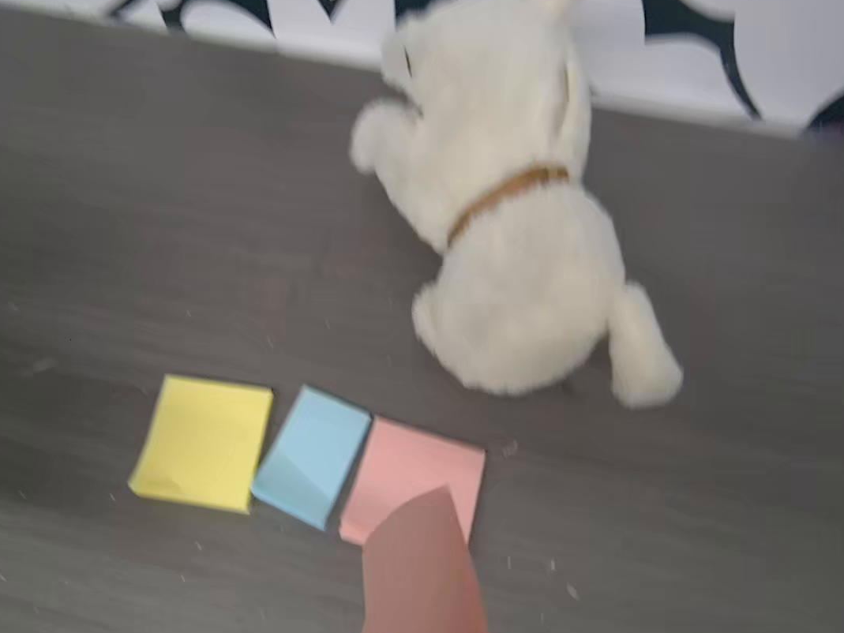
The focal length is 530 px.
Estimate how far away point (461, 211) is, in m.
0.33
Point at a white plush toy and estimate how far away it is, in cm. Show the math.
Location: (478, 158)
Endpoints: (446, 0), (548, 384)
Apparent span = √((548 - 446)² + (384 - 0)²) = 397 px
True span ≈ 23.3 cm
Depth = focal length · true span / apparent span = 530 · 23.3 / 397 = 31.1 cm
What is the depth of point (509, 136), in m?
0.31
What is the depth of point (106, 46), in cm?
51.6
